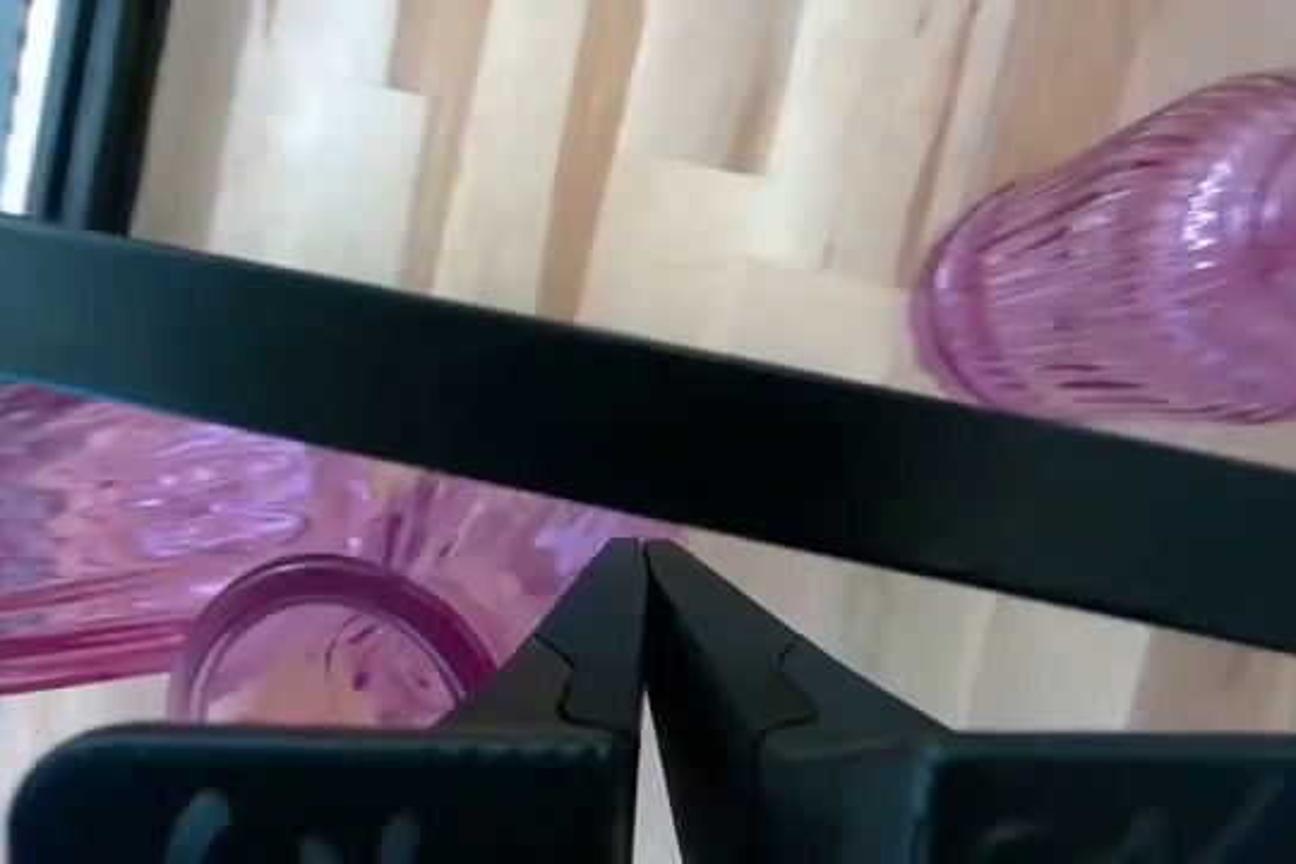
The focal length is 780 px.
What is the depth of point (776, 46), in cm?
21.8
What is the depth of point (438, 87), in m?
0.225
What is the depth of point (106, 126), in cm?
22.5
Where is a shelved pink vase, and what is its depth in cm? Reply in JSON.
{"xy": [1131, 286], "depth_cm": 13.0}
